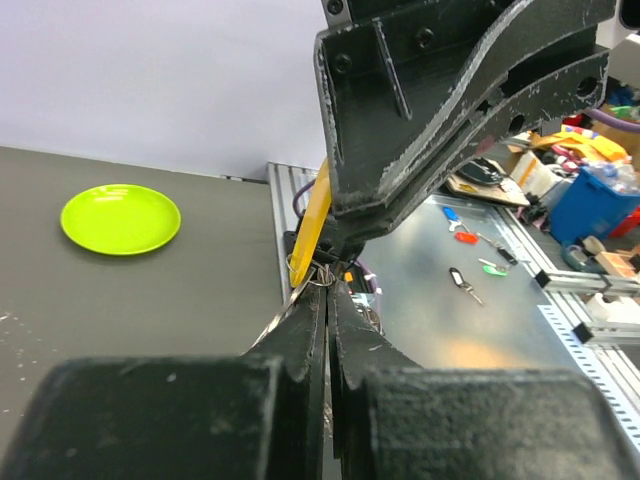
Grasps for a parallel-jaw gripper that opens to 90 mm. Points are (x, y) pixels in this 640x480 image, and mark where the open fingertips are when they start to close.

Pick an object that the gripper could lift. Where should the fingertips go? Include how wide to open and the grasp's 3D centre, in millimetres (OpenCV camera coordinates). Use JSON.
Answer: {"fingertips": [[57, 210], [95, 217]], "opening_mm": 49, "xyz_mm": [-348, -37, 543]}

